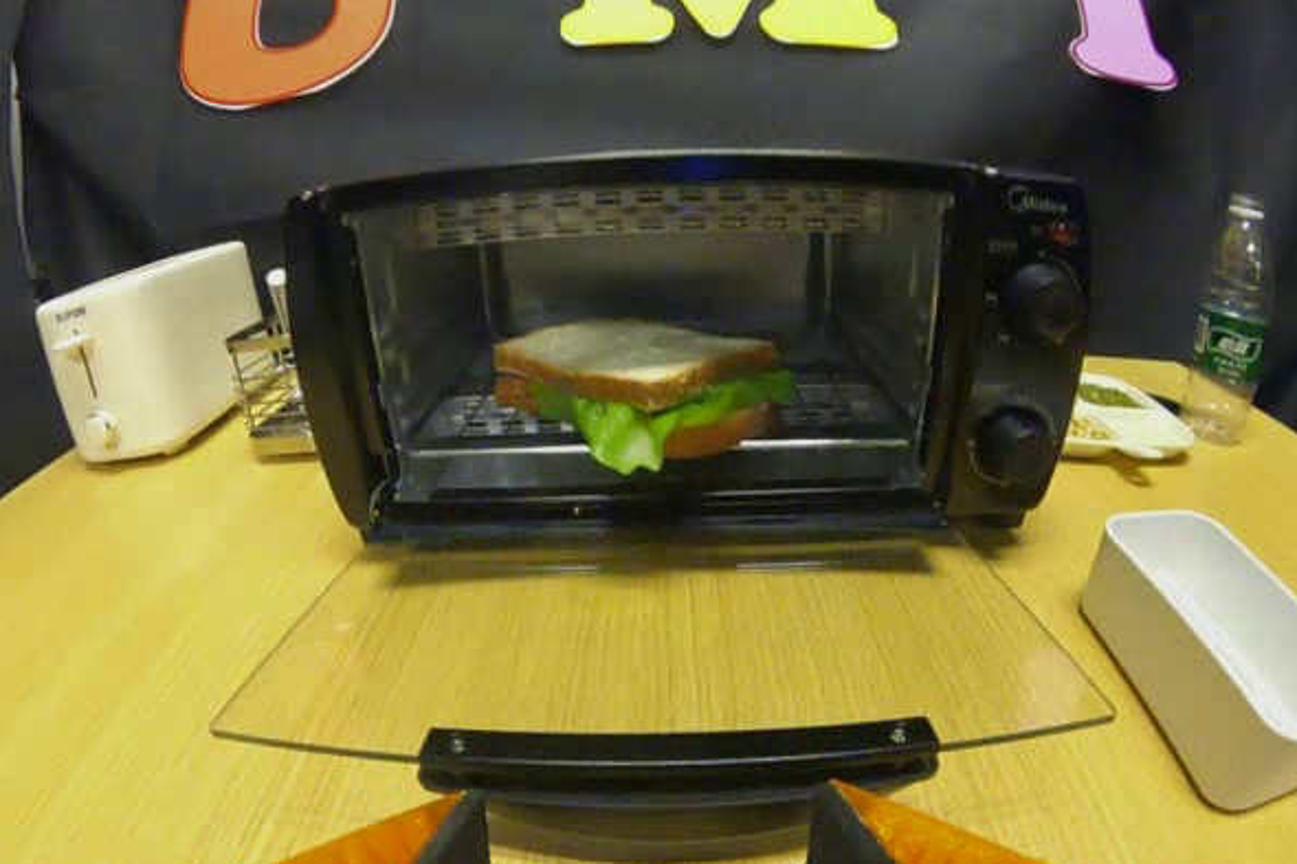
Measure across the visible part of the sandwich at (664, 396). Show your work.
True size ≈ 13.7 cm
Endpoints: (495, 396), (792, 396)
Size in pixels = 792 − 495 = 297 px
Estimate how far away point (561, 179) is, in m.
0.222
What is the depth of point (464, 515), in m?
0.303
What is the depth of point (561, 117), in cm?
54.1
